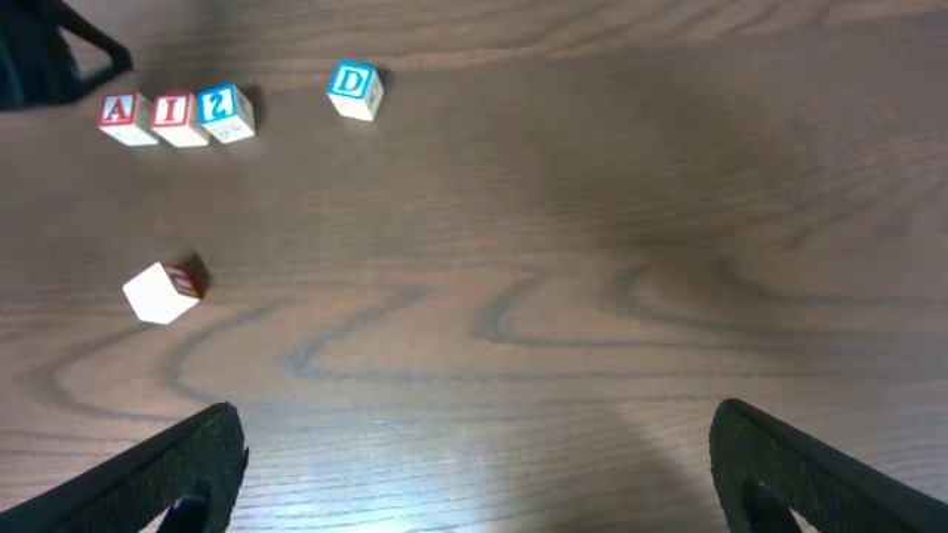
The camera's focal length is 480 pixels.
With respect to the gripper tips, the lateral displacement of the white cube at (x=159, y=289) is twenty-two centimetres left.
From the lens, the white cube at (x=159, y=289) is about thirty-four centimetres away.
